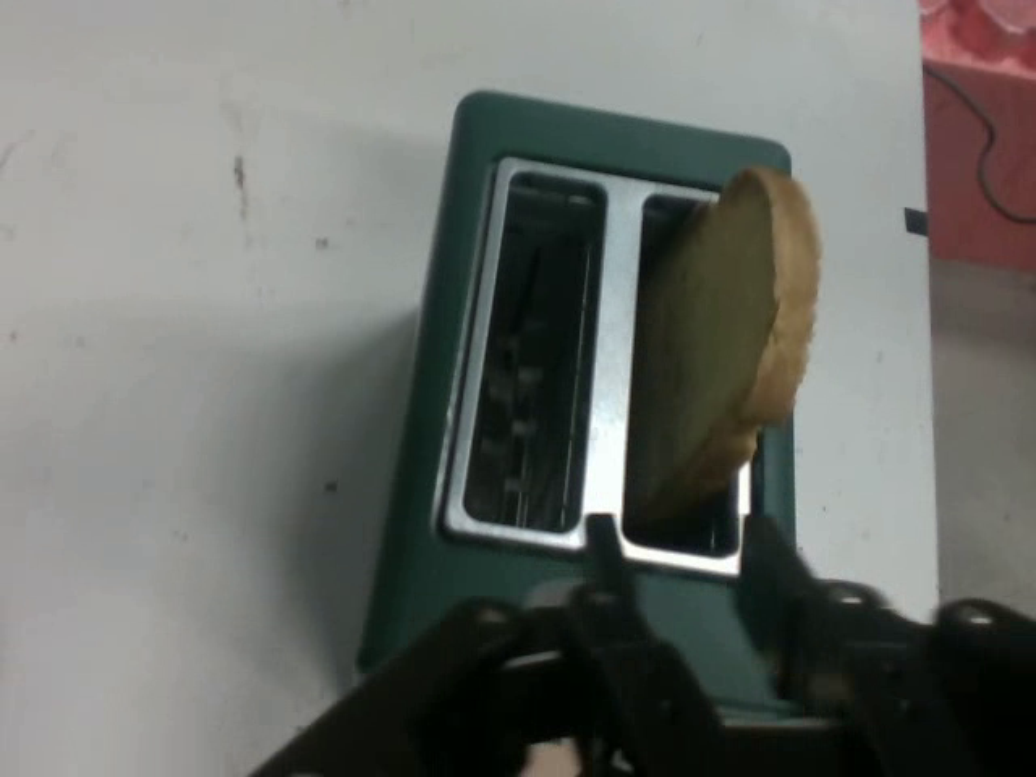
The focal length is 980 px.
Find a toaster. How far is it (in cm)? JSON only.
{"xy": [413, 488], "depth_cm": 28.7}
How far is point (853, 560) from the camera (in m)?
0.48
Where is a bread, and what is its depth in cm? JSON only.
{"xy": [721, 347], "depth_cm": 29.6}
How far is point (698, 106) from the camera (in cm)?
59.5
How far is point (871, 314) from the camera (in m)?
0.55
